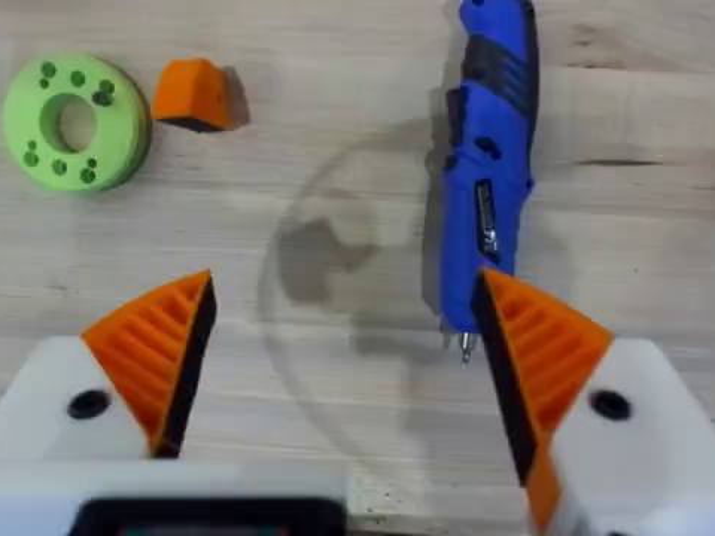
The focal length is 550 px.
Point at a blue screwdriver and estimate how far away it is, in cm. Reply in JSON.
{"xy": [493, 164], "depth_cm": 32.0}
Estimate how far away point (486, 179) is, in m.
0.320
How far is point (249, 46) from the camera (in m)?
0.355
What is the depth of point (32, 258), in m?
0.383
